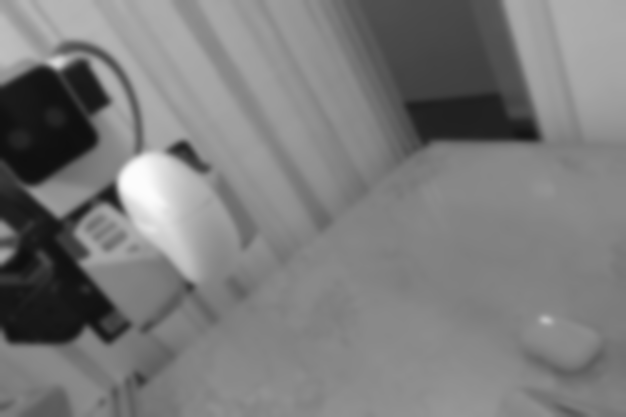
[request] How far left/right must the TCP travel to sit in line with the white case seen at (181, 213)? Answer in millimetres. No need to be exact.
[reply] 31 millimetres left
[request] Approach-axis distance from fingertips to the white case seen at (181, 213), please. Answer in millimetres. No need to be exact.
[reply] approximately 47 millimetres
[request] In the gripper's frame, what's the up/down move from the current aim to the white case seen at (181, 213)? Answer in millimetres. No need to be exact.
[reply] 30 millimetres up
